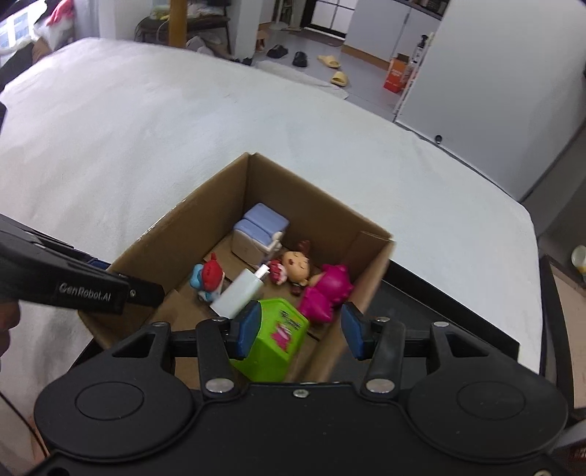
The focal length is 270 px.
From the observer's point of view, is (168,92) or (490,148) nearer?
(168,92)

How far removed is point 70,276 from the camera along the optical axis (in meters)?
0.09

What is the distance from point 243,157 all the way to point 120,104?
444 mm

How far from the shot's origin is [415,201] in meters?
0.44

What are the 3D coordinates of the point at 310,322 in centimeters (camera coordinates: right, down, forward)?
(1.0, 7.8, 26.3)

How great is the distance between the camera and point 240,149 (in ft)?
1.38

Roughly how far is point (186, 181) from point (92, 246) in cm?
16.0

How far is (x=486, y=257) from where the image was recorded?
40.2 centimetres

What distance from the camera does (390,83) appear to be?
5.712 feet

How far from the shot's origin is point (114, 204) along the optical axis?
1.028 feet

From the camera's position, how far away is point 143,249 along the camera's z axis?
188 mm

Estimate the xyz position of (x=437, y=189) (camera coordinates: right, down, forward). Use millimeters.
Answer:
(262, -102, 469)

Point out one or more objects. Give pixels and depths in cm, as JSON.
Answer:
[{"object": "cardboard box", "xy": [161, 234], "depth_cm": 20.1}, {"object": "white bottle", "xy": [240, 289], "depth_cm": 24.2}, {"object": "black tray", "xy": [440, 304], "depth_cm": 30.2}, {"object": "pink doll", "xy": [322, 289], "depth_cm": 26.6}, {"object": "lilac-and-white toy", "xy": [260, 231], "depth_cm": 27.3}, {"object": "green block", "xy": [273, 337], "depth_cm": 21.0}]

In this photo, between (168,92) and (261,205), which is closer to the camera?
(261,205)

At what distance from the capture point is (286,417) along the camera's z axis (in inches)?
1.87

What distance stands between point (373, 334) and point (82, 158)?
1.676 ft

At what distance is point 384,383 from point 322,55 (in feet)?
8.07

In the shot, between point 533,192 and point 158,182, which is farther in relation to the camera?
point 533,192
